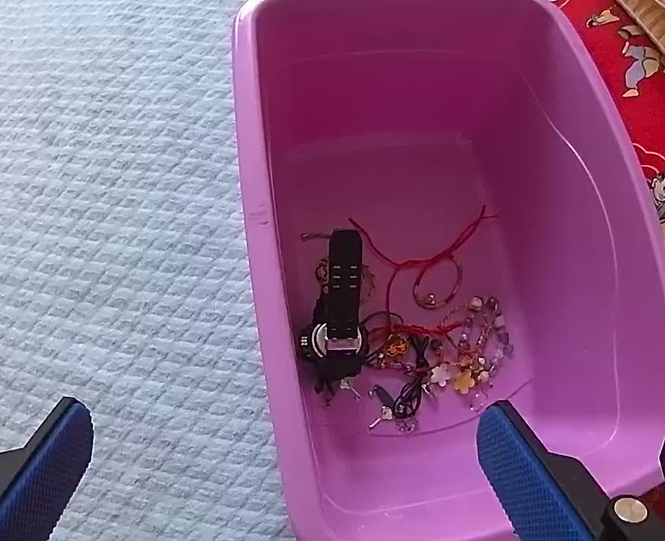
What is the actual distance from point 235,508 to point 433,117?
39.4 cm

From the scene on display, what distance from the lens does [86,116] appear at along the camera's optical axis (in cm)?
45.2

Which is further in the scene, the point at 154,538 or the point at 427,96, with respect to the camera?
the point at 427,96

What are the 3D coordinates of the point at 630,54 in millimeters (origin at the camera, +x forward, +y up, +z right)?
(302, 160, 230)

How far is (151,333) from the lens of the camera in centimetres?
40.4

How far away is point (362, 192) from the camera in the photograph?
0.459 metres

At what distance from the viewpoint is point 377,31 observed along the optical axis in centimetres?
33.9

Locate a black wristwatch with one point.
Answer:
[339, 312]

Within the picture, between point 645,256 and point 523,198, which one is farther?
point 523,198

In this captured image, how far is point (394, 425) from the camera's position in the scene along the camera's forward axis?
1.334ft

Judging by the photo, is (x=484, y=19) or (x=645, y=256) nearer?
(x=645, y=256)

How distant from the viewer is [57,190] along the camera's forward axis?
0.427m

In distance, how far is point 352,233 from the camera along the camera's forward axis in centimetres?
31.9

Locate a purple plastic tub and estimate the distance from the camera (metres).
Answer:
[642,340], 0.285 metres

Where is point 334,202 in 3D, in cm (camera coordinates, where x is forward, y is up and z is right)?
(45.3, 6.3, 0.2)

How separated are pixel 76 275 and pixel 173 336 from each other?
0.109 m

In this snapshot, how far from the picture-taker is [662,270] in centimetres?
26.7

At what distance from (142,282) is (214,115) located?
17.9cm

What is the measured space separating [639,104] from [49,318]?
0.515m

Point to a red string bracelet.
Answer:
(420, 262)
